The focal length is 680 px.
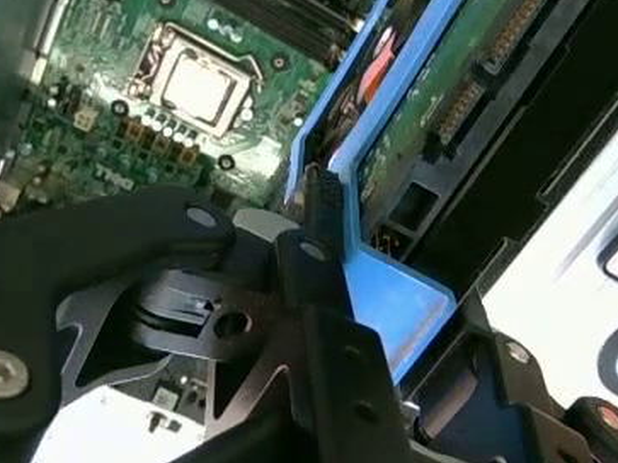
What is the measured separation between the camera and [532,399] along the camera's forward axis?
110 millimetres

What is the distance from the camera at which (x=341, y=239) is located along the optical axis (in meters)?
0.130

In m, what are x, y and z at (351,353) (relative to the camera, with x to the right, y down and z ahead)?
(0.006, 0.016, 0.089)

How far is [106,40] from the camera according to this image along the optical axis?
16.55 inches

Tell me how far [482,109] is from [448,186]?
0.016m

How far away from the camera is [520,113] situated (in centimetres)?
12.7

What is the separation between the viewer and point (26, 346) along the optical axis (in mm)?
72

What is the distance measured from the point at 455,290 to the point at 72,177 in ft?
1.233

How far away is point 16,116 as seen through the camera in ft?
1.462

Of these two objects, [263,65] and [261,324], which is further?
[263,65]

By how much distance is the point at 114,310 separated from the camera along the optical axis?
102 mm

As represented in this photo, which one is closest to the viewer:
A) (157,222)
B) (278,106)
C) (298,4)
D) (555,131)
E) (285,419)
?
(285,419)

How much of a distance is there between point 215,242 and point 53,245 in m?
0.026

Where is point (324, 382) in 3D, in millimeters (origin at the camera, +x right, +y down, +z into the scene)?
(2, 18, 81)

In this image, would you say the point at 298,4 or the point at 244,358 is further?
the point at 298,4

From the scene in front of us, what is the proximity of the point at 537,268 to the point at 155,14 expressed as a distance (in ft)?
1.037

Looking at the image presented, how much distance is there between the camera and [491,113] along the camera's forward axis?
128 mm

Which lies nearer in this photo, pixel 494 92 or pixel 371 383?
pixel 371 383

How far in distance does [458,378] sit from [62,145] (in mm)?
385

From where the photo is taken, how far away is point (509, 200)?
5.21 inches

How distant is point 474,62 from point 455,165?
20 mm

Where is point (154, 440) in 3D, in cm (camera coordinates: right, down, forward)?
(-8.3, 11.2, 35.6)

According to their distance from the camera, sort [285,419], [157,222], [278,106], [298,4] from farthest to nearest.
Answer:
1. [278,106]
2. [298,4]
3. [157,222]
4. [285,419]
